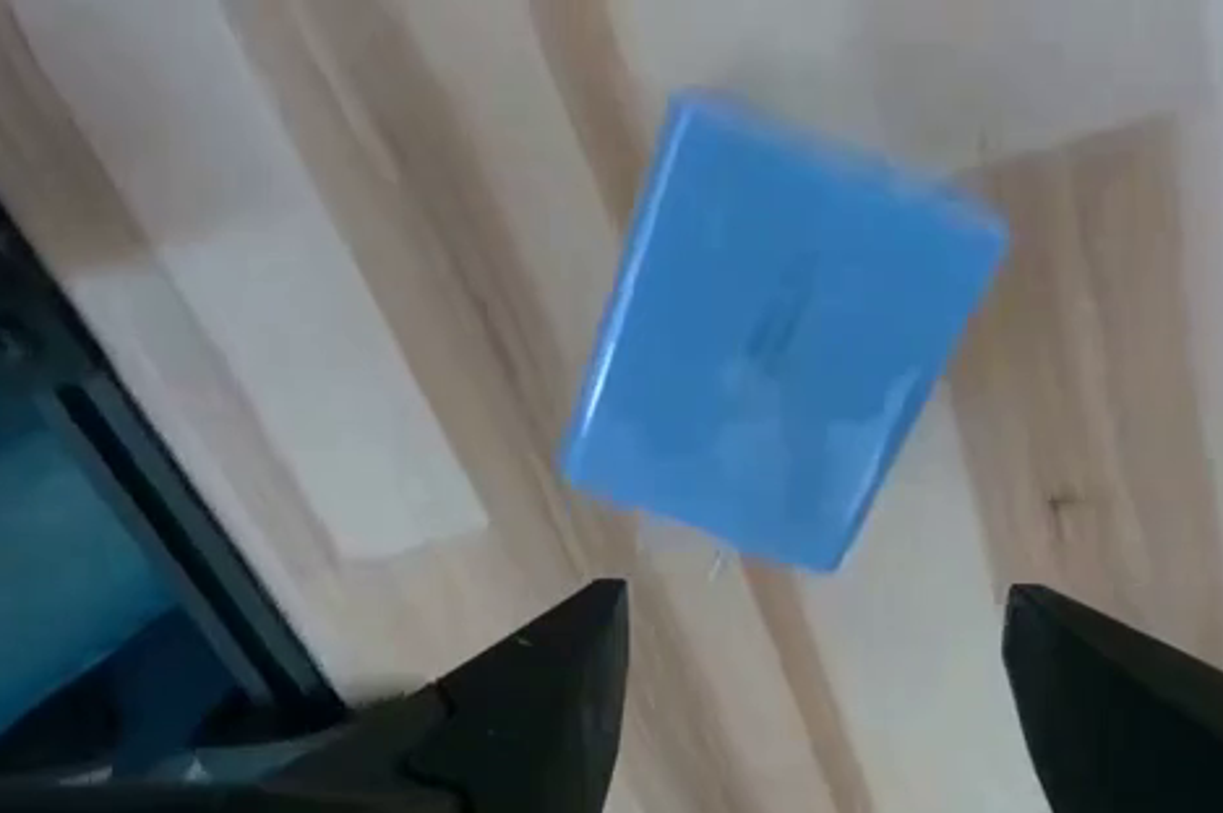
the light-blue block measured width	4cm
